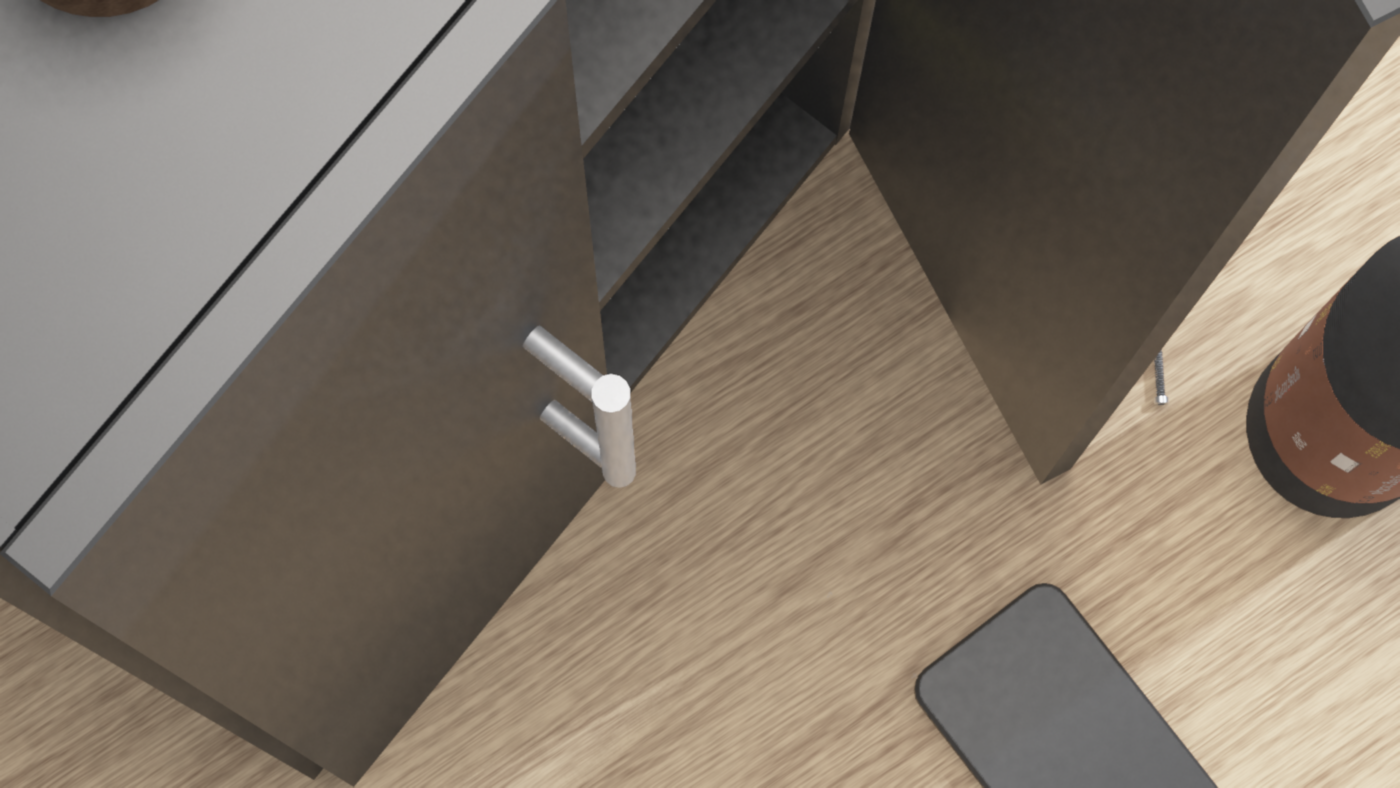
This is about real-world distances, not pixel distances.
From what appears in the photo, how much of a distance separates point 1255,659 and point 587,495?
0.277m

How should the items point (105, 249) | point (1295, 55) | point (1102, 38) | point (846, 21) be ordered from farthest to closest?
1. point (846, 21)
2. point (1102, 38)
3. point (1295, 55)
4. point (105, 249)

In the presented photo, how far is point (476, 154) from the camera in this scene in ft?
2.223

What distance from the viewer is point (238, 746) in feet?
3.979

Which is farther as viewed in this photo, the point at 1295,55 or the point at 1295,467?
the point at 1295,467

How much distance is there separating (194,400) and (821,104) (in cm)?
62.8

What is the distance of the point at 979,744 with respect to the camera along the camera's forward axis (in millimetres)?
1207

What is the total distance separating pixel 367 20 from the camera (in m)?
0.645

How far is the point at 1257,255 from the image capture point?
4.117 feet

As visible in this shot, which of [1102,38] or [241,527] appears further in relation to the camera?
[1102,38]

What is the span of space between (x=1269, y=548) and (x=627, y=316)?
0.277 meters

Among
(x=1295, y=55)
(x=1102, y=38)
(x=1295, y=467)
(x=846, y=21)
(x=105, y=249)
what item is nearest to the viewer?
(x=105, y=249)

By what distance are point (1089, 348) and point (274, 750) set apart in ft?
1.053

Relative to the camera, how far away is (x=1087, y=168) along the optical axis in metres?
0.924

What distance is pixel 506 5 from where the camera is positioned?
0.646m

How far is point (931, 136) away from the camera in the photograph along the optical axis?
3.646ft

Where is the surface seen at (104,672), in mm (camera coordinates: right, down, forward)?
(-239, 112, 1218)

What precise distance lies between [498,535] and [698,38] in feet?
0.626

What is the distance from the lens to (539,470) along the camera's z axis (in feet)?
3.495

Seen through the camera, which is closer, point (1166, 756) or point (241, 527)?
point (241, 527)

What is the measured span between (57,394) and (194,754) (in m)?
0.605

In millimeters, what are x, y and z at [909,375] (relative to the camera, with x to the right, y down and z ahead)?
(86, -8, 1244)

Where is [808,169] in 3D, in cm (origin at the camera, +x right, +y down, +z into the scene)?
(4.4, -9.2, 124.6)
